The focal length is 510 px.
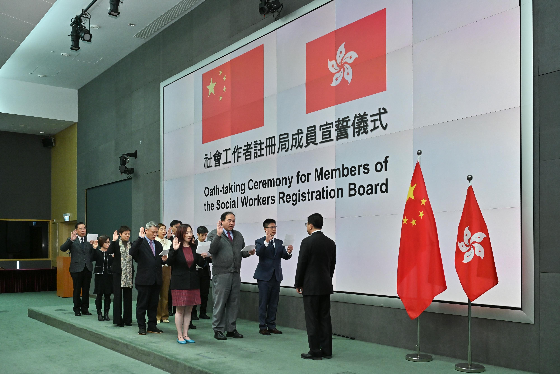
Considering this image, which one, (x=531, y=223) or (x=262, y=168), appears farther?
(x=262, y=168)

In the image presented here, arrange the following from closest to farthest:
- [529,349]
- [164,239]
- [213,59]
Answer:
[529,349] < [164,239] < [213,59]

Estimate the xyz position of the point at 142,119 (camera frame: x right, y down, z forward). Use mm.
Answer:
(-3044, -1485, 11336)

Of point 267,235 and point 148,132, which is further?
point 148,132

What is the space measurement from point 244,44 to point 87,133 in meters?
7.49

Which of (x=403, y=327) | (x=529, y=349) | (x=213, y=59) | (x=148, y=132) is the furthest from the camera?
(x=148, y=132)

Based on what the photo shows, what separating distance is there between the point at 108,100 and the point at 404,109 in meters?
9.35

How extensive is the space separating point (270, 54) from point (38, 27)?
5.98 metres

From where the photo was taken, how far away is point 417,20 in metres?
5.68

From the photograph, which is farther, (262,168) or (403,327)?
(262,168)

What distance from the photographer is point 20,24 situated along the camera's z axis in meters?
9.16

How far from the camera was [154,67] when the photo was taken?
11.0 metres

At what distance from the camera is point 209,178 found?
9070 millimetres

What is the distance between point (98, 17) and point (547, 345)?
971 centimetres

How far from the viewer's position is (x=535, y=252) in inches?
178

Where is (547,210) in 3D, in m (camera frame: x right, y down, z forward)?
(2.34, 0.20, 4.48)

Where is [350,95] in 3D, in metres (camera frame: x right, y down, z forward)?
(0.89, -1.14, 6.42)

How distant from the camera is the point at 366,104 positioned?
245 inches

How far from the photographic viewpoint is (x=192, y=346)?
5.59 m

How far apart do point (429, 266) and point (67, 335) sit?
17.3 ft

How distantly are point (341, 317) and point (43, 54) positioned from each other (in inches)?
395

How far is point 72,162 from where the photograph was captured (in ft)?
49.7

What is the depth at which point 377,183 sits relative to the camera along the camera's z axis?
6000 millimetres
